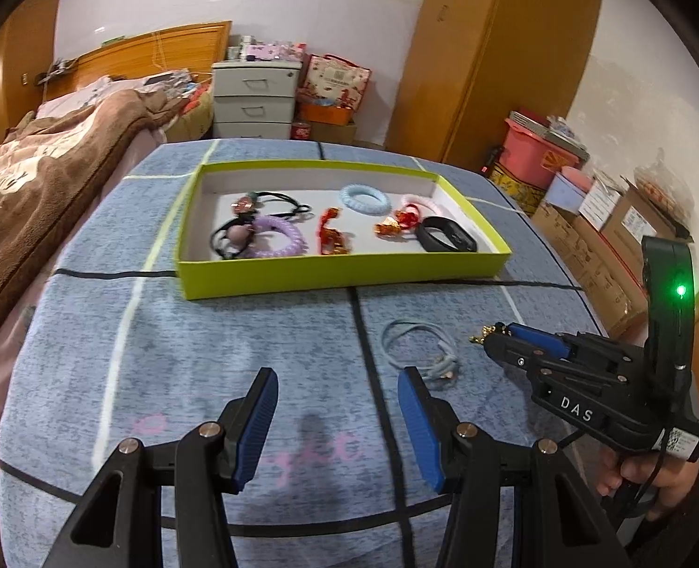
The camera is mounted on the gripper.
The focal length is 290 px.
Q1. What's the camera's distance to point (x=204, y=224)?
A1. approximately 22.2 cm

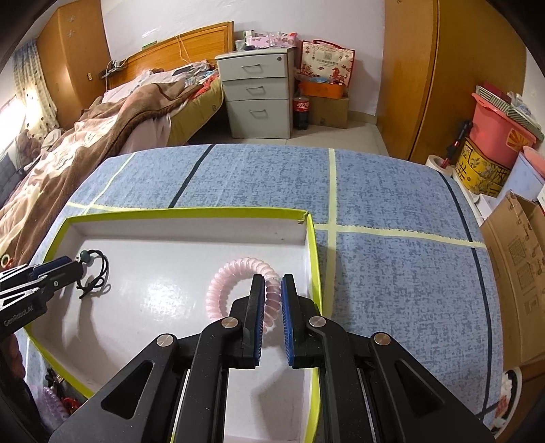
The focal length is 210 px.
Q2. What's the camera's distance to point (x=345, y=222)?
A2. approximately 16.8 cm

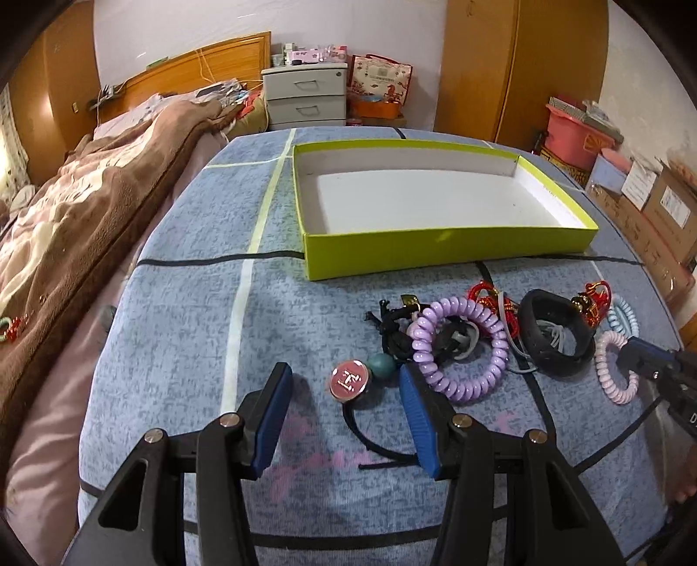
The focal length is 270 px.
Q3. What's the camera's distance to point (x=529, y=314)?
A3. approximately 12.2 cm

